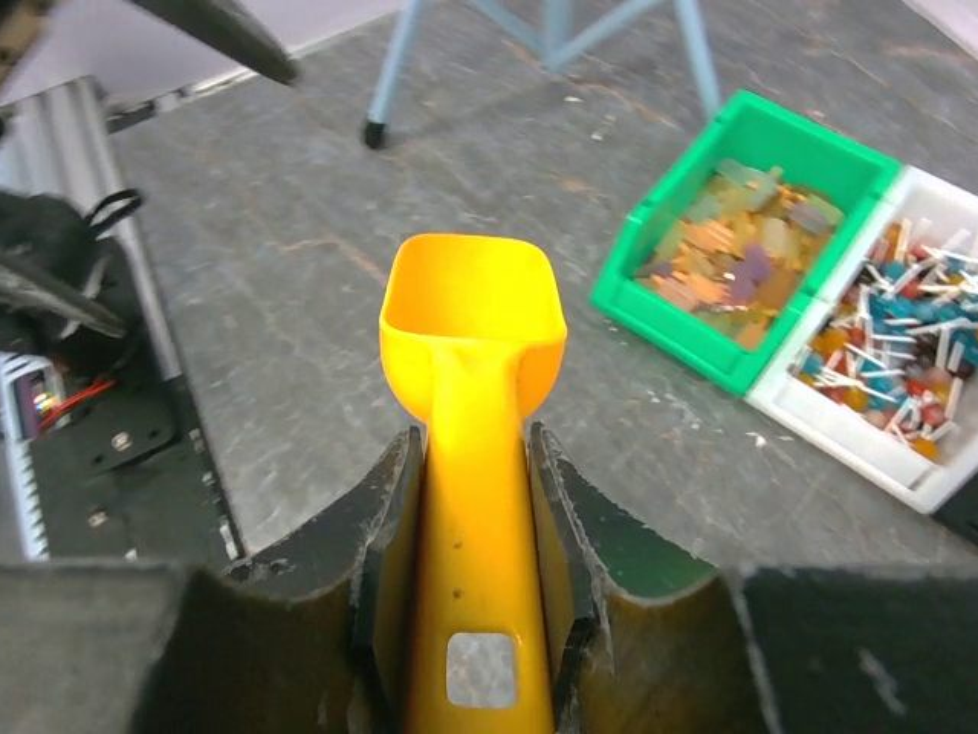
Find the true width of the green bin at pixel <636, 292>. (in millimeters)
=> Measured across, the green bin at pixel <636, 292> comes to 120 mm.
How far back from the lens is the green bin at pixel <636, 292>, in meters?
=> Along the camera's viewing axis, the green bin at pixel <636, 292> is 0.436 m out.
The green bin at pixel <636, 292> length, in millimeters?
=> The true length of the green bin at pixel <636, 292>, not its pixel size, is 186 mm.
